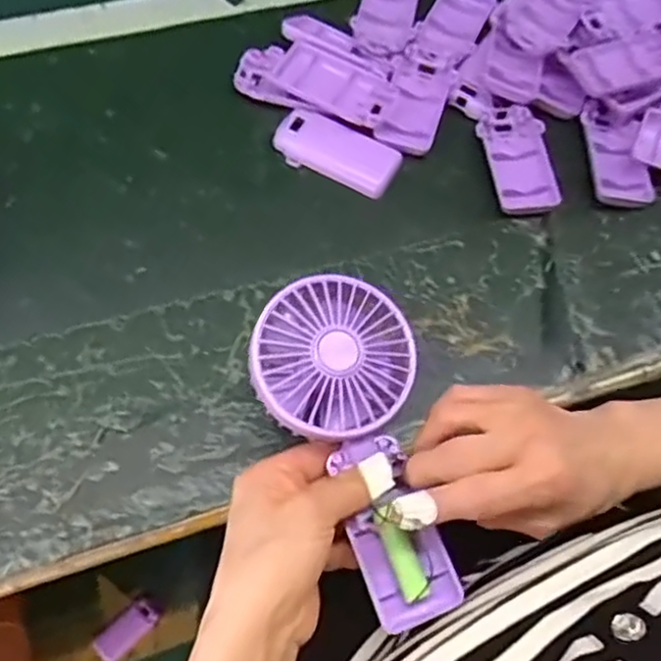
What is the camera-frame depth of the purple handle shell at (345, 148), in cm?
53.1
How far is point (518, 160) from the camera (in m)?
0.53
